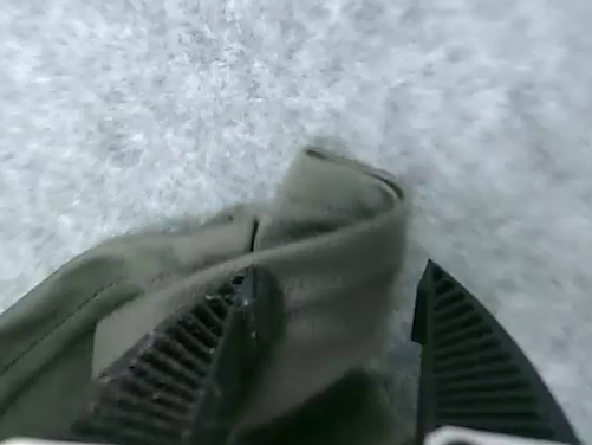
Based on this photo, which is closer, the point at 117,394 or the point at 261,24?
the point at 117,394

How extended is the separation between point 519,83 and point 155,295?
0.327 ft

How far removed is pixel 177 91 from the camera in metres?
0.124

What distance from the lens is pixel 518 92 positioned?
12.1 cm

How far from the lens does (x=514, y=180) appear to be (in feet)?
0.425

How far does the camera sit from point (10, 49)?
12.1 cm

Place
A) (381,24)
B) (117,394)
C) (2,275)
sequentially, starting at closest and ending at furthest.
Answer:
(117,394)
(381,24)
(2,275)

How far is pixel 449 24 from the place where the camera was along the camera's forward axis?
0.115 m

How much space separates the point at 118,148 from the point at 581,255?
119 mm

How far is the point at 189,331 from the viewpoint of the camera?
0.355 feet

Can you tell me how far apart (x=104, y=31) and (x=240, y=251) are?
5.9 centimetres

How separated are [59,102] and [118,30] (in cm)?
2.3

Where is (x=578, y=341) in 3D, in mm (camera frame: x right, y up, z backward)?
(78, -33, -149)

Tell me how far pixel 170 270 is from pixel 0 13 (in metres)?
0.069

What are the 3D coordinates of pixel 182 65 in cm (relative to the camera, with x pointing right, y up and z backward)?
(-2.6, 3.5, -12.1)

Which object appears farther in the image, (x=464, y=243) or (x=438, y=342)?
(x=464, y=243)

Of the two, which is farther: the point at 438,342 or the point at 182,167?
the point at 182,167

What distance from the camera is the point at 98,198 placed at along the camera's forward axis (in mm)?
136

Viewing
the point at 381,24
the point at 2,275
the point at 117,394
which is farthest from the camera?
the point at 2,275

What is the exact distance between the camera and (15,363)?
13.6cm

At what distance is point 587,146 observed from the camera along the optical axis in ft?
0.411

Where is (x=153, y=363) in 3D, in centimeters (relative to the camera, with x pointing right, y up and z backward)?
(-2.6, -2.6, -9.9)
